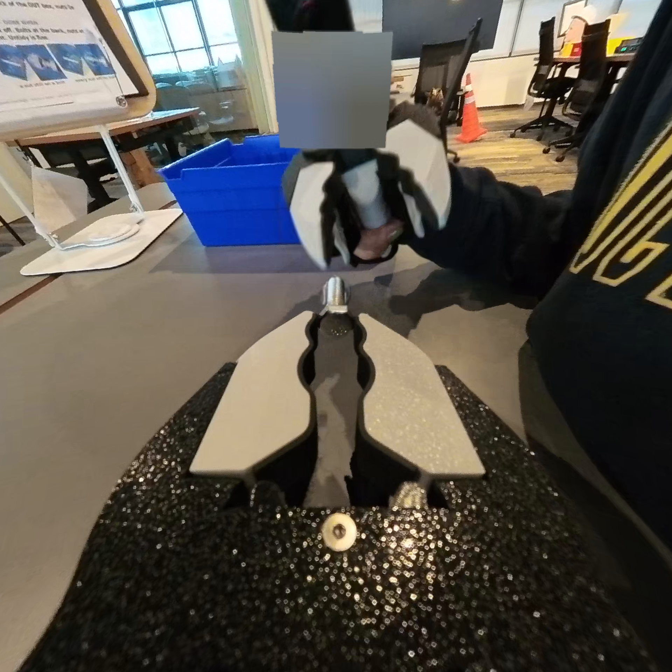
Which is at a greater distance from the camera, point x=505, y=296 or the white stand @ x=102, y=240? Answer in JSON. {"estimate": "white stand @ x=102, y=240"}
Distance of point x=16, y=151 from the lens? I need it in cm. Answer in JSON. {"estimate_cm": 299.9}
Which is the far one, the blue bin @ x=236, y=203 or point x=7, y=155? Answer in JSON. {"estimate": "point x=7, y=155"}
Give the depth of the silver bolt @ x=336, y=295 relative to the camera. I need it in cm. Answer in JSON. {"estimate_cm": 14.4}
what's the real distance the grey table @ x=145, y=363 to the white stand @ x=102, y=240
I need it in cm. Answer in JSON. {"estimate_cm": 33.3}
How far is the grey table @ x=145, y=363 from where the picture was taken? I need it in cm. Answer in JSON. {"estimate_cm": 24.6}
